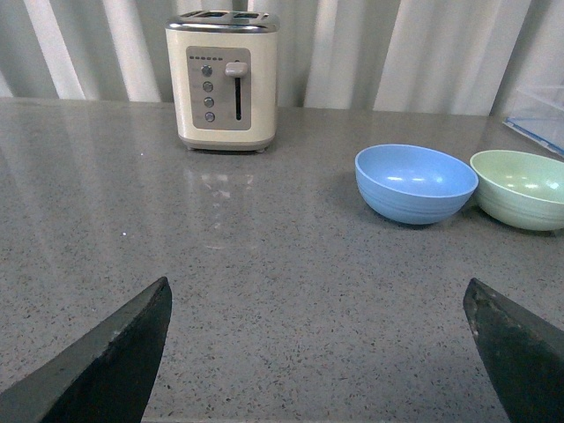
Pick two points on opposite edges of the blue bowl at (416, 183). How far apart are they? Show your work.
True span ≈ 11.9 cm
Edges: (355, 173), (471, 197)
Span in the image = √((471 − 355)² + (197 − 173)²) = 118 px
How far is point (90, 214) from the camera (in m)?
0.393
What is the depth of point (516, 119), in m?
0.722
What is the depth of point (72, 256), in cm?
33.1
